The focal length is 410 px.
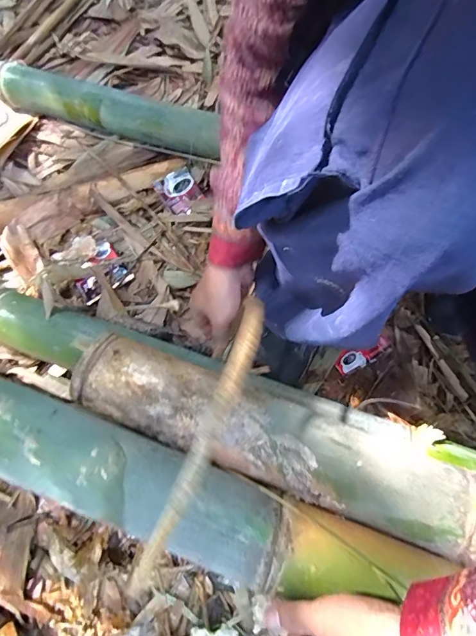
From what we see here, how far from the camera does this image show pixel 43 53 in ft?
2.912

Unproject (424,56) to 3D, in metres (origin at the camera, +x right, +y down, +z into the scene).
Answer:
(0.072, -0.101, 0.158)

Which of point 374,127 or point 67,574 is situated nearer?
point 374,127

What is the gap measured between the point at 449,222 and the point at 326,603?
323 mm

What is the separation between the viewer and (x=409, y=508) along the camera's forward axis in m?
0.405

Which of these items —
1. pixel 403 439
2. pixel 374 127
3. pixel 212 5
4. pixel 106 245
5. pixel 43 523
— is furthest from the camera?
pixel 212 5

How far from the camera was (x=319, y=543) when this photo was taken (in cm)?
38.8

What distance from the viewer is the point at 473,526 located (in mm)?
392

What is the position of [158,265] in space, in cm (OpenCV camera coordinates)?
(-13.4, -8.9, 68.2)

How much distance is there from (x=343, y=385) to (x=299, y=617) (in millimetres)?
330

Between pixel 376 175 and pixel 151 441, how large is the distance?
0.357 meters

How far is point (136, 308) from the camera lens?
65.4cm

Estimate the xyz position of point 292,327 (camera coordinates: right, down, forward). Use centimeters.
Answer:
(5.9, 1.0, 44.1)

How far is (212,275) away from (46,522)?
41.9 cm

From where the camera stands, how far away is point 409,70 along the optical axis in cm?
16.1

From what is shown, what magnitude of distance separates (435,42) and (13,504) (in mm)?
682

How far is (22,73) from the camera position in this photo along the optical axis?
2.553ft

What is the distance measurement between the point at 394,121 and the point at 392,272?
72 mm

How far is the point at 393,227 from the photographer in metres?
0.184

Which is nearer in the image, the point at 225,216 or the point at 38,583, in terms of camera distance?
the point at 225,216

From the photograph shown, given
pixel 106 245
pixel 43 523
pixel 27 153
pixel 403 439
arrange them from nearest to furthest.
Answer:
pixel 403 439 → pixel 43 523 → pixel 106 245 → pixel 27 153

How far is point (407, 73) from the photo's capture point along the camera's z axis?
0.161 meters

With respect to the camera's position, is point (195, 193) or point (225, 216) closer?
point (225, 216)
